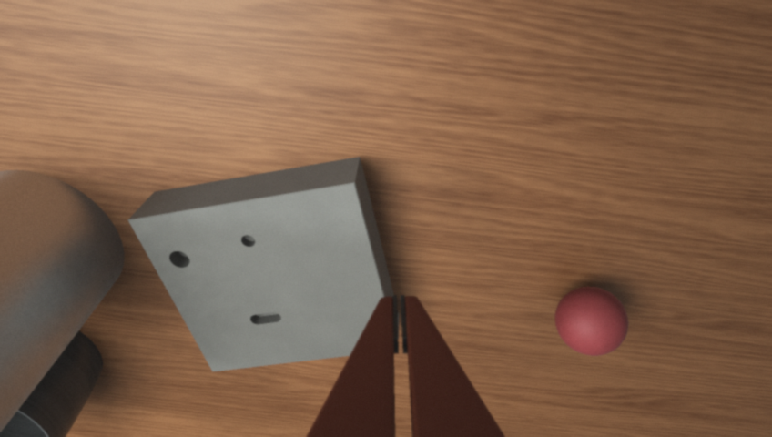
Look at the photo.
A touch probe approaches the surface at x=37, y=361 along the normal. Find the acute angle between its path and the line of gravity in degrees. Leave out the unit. 89
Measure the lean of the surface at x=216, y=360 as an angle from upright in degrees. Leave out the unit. 90
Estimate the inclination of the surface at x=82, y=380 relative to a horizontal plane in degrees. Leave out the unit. 85
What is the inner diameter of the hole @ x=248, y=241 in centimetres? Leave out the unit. 0.7
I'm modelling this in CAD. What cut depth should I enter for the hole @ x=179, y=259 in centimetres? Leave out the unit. 1.0
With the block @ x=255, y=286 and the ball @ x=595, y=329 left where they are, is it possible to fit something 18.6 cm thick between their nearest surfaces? no
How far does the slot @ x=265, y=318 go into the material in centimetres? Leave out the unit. 0.7
